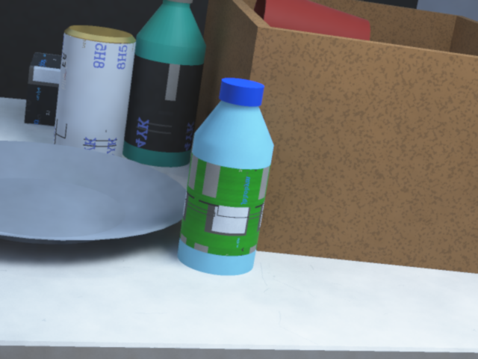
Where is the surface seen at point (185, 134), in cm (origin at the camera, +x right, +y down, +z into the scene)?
(-5.2, -4.3, 89.2)

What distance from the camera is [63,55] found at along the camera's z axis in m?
0.840

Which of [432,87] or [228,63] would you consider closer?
[432,87]

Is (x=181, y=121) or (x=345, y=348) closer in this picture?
(x=345, y=348)

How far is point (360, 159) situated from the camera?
2.277ft

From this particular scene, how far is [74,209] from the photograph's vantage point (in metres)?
0.721

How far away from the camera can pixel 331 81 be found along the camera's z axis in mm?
674

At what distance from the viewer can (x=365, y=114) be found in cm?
68.4

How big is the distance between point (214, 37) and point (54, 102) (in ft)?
0.605

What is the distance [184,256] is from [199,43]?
0.934 ft

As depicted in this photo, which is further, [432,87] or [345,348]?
[432,87]

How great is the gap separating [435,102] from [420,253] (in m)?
0.122

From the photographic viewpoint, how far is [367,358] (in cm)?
57.4

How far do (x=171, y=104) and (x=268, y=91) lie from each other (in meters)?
0.219

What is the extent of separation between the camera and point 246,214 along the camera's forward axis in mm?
640

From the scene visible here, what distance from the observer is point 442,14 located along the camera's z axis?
1.066 m

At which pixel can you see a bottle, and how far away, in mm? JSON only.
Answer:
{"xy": [227, 183], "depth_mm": 629}

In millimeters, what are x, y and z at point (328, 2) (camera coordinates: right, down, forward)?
(102, -202, 1047)
